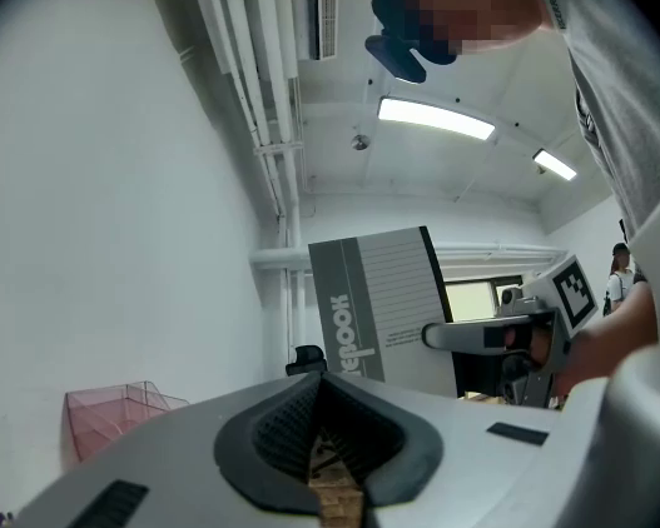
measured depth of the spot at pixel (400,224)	237 centimeters
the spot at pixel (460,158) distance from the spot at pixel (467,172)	36 centimeters
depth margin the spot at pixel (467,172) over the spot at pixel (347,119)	65 centimeters
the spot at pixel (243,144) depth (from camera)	157 centimeters
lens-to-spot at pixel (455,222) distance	248 centimeters
